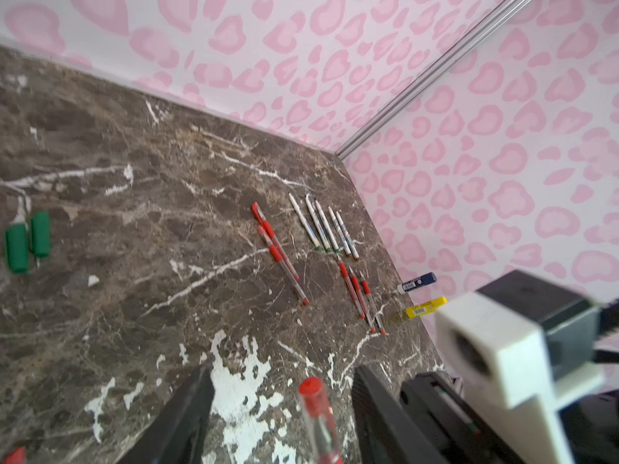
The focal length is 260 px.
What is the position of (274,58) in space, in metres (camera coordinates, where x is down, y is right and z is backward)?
(-0.319, -0.071, -0.505)

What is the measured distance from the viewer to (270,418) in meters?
0.32

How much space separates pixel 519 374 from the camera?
0.345 ft

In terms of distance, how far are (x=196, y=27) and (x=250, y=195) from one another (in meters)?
0.26

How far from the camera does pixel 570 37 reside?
2.072 ft

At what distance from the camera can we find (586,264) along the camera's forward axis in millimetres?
640

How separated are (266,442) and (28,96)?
467mm

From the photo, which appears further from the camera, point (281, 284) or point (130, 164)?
point (281, 284)

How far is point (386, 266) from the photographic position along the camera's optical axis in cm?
76.6

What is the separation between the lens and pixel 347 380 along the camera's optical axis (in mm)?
445

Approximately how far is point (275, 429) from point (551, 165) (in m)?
0.78

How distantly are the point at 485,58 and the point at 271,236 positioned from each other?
0.71m

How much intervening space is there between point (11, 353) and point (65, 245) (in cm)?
9.5

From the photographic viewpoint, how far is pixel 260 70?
1.685 ft

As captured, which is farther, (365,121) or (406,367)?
(365,121)

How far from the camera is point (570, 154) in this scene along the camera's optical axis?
25.35 inches

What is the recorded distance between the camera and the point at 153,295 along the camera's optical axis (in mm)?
274

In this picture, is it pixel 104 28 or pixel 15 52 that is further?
pixel 104 28

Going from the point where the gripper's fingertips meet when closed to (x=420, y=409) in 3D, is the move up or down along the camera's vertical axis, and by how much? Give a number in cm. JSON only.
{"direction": "down", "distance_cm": 4.9}

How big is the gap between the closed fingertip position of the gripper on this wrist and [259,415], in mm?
267

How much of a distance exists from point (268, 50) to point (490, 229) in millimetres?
673

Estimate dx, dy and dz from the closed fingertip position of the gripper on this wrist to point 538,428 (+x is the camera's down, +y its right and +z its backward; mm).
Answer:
(24, 104, -24)

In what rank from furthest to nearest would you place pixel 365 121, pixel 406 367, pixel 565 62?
pixel 365 121, pixel 565 62, pixel 406 367

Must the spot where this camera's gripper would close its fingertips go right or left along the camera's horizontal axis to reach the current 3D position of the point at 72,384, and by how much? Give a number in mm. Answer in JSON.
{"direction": "left", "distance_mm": 187}

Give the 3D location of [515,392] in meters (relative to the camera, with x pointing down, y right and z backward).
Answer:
(0.056, 0.076, -0.107)

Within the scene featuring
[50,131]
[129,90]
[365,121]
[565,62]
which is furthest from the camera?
[365,121]

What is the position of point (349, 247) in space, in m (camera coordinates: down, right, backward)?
(0.036, 0.094, -0.649)
